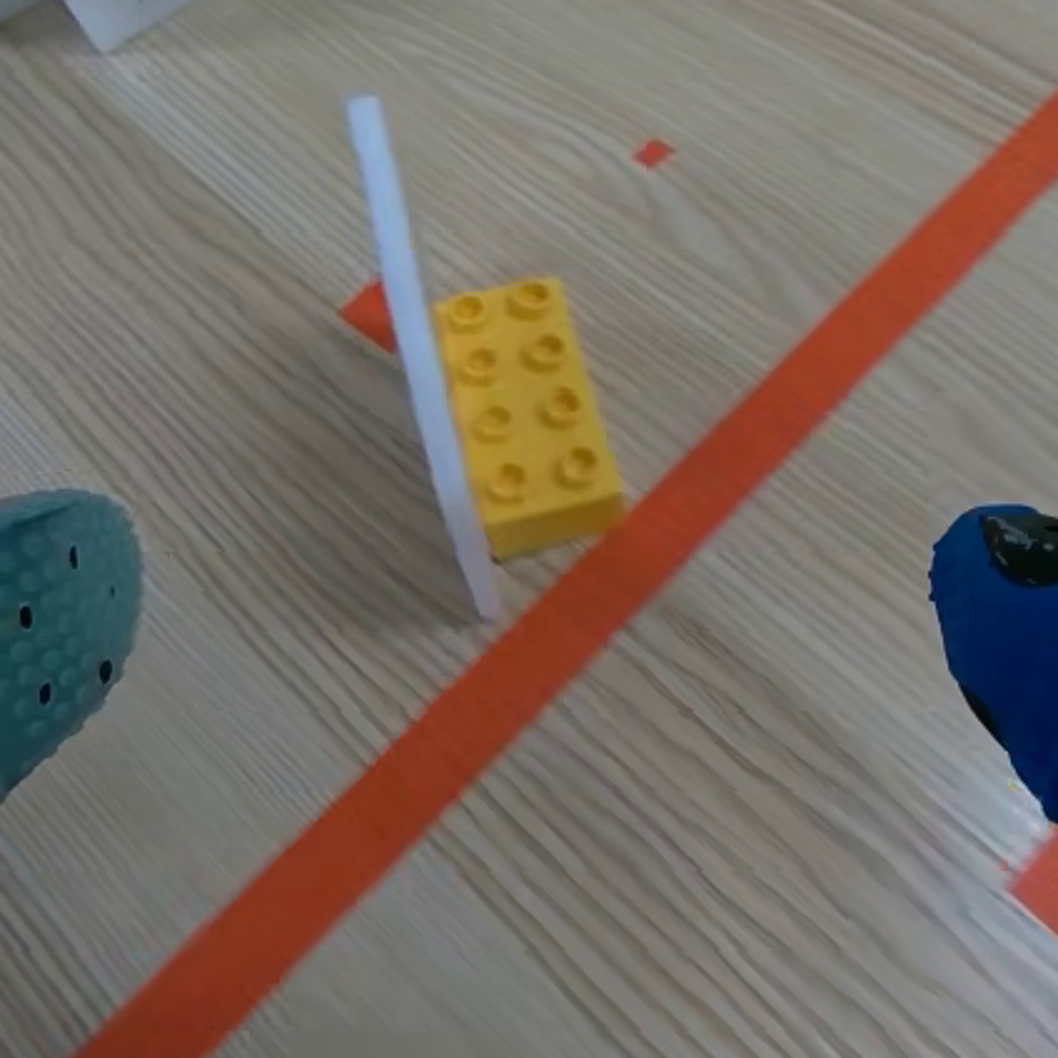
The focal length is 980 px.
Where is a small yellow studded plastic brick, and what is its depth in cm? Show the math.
Location: (545, 480)
Opposite edges: (493, 290), (561, 541)
Apparent size = sqrt((561 - 493)^2 + (541 - 290)^2) = 260 px
Real size ≈ 6.2 cm
Depth = focal length * real size / apparent size = 980 * 6.2 / 260 = 23.4 cm
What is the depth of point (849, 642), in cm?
22.0
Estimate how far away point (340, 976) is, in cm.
19.7
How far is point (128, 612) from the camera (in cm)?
10.9
